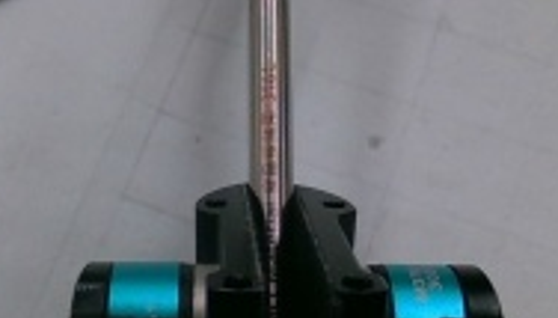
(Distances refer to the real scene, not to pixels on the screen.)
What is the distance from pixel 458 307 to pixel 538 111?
75mm

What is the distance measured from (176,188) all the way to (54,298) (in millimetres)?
31

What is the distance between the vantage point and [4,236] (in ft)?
0.384

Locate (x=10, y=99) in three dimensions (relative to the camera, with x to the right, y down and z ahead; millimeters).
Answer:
(-55, -12, 127)

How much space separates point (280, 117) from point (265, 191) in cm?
1.2

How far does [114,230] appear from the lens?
12.0cm

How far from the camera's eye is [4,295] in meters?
0.113

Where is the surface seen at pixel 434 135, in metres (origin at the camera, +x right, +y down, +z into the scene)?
(0.031, -0.004, 0.134)

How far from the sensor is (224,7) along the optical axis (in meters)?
0.140

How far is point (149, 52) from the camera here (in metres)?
0.134

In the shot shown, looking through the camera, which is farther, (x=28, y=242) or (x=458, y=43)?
(x=458, y=43)

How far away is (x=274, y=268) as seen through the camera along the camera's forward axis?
0.291 ft

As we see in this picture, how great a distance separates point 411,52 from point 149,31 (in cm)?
5.5

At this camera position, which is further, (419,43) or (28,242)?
(419,43)

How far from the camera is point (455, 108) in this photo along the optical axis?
136 millimetres

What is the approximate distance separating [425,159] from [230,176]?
0.128ft

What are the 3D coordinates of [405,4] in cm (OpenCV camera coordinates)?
(2.6, -3.3, 14.4)

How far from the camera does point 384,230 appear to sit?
0.126 meters

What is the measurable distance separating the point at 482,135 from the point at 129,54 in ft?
0.242

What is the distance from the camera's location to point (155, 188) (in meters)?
0.124

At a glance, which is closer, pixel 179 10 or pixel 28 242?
pixel 28 242
